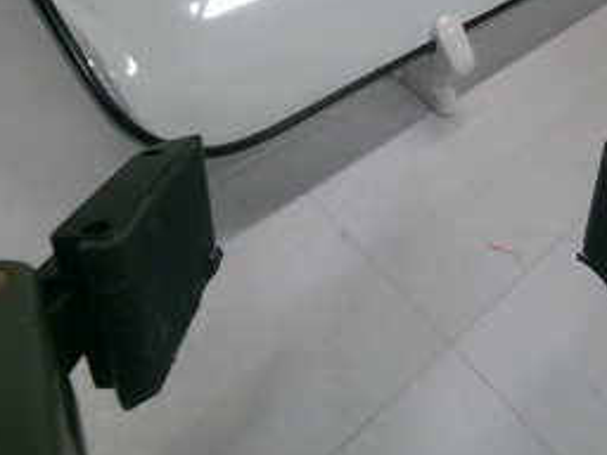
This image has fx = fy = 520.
For this image, determine the depth of the spot at <551, 143>.
The distance between the lens and the spot at <551, 143> is 20.4 cm.

Okay, the spot at <141, 418> versus the spot at <224, 176>: which one's closer to the camera?
Of the spot at <141, 418> and the spot at <224, 176>, the lower depth value goes to the spot at <141, 418>.

Which has the larger depth value, the spot at <302, 143> or the spot at <401, 427>?
Of the spot at <302, 143> and the spot at <401, 427>, the one sitting further away is the spot at <302, 143>.

